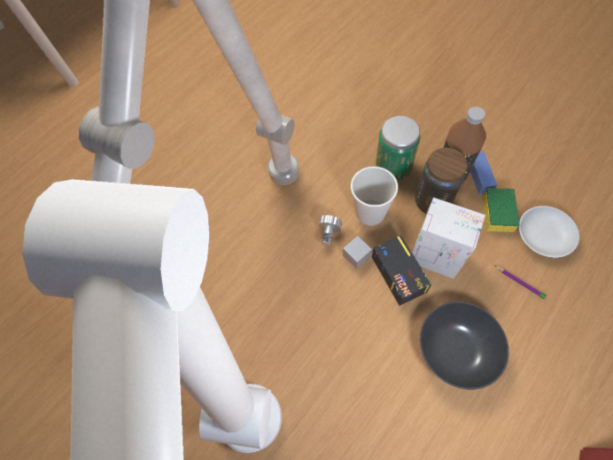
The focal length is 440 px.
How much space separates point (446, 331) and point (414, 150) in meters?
0.36

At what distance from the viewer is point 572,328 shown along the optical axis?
0.83 meters

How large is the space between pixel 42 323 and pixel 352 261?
2.108ft

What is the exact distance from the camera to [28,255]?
0.880ft

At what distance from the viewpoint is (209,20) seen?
0.54 metres

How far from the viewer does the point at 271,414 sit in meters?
0.77

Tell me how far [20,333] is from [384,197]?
2.602 feet

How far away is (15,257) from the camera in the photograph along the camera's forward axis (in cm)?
96.6

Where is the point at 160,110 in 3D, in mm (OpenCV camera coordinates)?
(-373, -307, 1119)

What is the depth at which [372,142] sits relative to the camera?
3.395 ft

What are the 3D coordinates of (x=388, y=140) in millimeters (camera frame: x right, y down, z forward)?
(163, -179, 875)

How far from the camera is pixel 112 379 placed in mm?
252

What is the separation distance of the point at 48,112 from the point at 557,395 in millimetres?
1314

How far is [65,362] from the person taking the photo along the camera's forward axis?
86.1cm

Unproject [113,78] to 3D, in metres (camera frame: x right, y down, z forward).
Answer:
(-0.193, -0.152, 0.436)

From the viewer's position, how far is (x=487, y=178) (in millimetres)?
940

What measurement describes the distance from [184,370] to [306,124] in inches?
30.10

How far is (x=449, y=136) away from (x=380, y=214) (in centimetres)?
20.2
